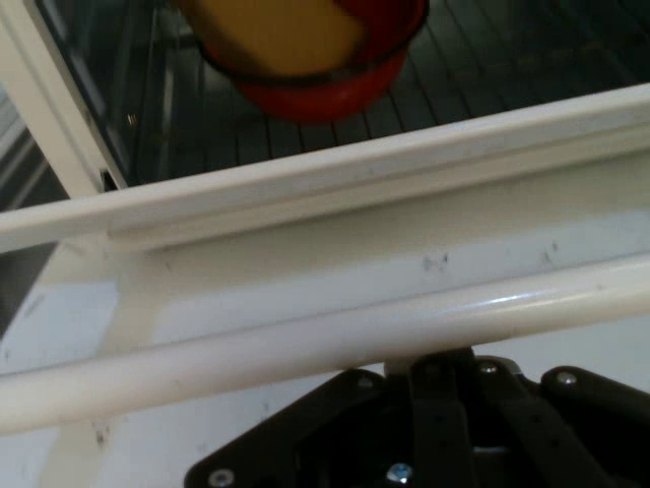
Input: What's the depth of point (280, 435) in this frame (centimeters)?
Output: 11.4 cm
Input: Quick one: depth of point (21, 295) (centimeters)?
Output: 45.1 cm
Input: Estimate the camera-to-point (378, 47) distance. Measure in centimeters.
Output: 43.6 cm
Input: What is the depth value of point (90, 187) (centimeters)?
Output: 37.2 cm
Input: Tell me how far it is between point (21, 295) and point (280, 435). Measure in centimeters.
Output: 39.9 cm
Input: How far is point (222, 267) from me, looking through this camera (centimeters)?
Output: 43.1 cm
